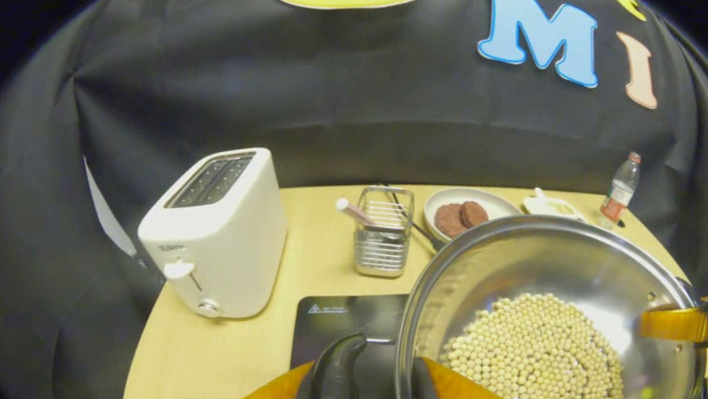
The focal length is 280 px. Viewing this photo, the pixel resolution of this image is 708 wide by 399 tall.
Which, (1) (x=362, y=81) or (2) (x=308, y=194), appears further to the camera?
(2) (x=308, y=194)

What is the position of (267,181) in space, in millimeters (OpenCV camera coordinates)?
(-120, -31, 373)

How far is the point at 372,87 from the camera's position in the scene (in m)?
0.497

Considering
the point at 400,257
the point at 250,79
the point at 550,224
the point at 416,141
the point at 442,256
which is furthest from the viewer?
the point at 416,141

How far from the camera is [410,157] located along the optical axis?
587 mm

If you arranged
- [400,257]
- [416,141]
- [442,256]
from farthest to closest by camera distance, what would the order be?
1. [416,141]
2. [400,257]
3. [442,256]

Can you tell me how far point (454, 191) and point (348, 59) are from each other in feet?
1.214

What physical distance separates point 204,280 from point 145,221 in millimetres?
103

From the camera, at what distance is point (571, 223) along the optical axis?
0.208m

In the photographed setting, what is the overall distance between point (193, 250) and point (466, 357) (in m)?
0.273

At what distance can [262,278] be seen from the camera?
1.076ft

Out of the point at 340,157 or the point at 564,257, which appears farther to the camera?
the point at 340,157

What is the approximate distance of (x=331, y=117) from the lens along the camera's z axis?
1.732ft

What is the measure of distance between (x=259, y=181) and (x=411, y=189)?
370 millimetres

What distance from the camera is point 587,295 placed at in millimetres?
196

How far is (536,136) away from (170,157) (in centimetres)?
85.7

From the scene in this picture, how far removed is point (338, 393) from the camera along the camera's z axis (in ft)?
0.312

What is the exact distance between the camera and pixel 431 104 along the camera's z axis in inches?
20.43

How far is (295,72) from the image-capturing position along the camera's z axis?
1.539 ft

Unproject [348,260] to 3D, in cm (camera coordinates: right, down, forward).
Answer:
(-0.9, 10.9, 42.5)

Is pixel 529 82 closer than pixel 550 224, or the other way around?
pixel 550 224

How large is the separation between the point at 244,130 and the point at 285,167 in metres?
0.129

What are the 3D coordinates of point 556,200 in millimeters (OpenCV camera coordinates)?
(503, -19, 556)
